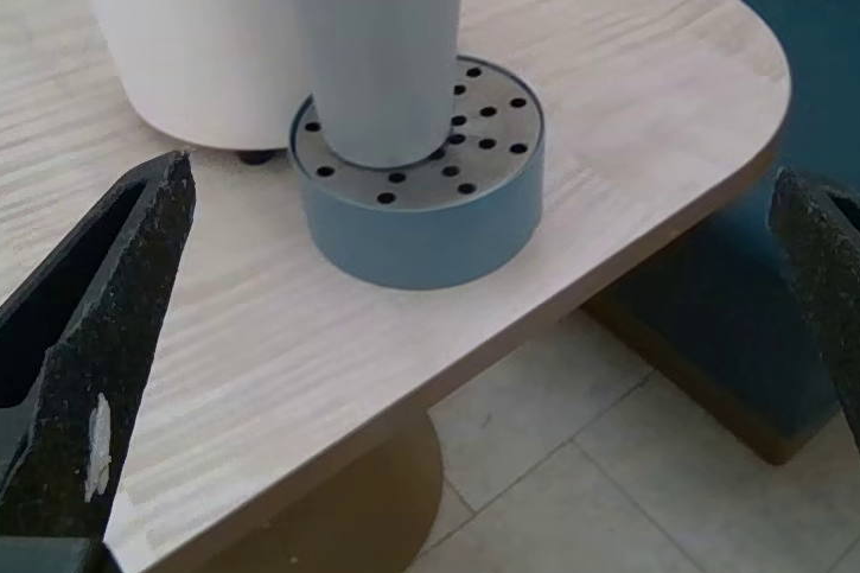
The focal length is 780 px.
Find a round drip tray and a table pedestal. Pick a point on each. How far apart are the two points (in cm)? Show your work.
Round drip tray: pixel (419, 224), depth ≈ 32.8 cm
Table pedestal: pixel (324, 556), depth ≈ 96.7 cm
Offset across the image ≈ 44.2 cm
Depth offset = 96.7 - 32.8 = 63.9 cm
Distance = sqrt(offset across the image^2 + depth offset^2) = sqrt(44.2^2 + 63.9^2) = 77.7 cm
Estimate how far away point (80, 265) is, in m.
0.10
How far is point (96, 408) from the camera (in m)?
0.09
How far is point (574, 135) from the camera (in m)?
0.43
